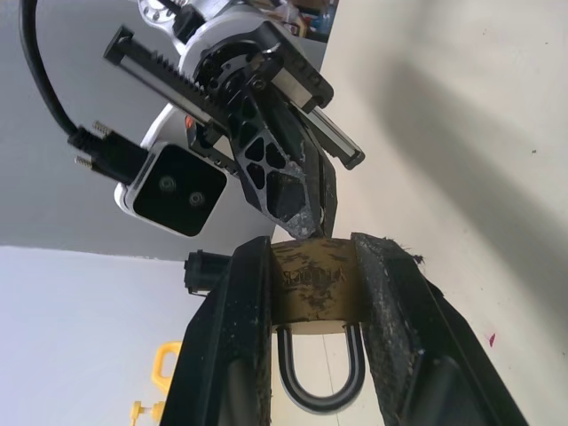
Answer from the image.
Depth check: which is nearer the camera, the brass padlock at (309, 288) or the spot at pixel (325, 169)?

Should be the brass padlock at (309, 288).

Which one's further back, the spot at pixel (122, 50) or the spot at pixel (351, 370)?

The spot at pixel (122, 50), it's more distant.

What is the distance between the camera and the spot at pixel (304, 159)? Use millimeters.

Estimated at 111 mm.

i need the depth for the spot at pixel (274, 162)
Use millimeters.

About 116 mm.

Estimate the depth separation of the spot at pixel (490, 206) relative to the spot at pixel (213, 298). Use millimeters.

That's about 118 mm.

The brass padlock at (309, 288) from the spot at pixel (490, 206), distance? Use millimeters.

Approximately 154 mm.

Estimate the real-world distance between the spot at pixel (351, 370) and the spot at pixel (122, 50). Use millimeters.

121 mm

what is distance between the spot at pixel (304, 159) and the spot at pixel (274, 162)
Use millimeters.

My estimate is 11 mm.

